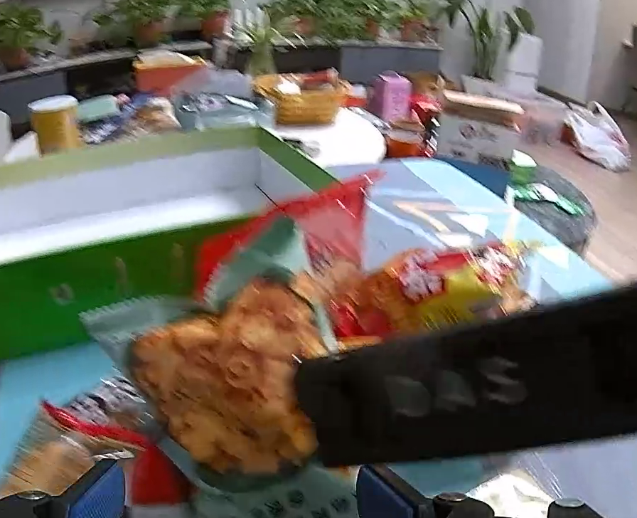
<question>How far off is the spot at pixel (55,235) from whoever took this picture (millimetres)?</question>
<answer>Approx. 434 millimetres.</answer>
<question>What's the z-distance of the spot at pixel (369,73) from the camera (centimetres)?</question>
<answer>Approx. 271.6 centimetres.</answer>
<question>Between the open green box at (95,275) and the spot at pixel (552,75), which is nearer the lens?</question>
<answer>The open green box at (95,275).</answer>
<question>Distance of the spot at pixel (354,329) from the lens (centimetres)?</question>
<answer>Approx. 29.1 centimetres.</answer>
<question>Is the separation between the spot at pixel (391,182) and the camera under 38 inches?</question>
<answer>Yes.</answer>
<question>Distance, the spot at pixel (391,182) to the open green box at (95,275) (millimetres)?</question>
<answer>Approx. 363 millimetres.</answer>
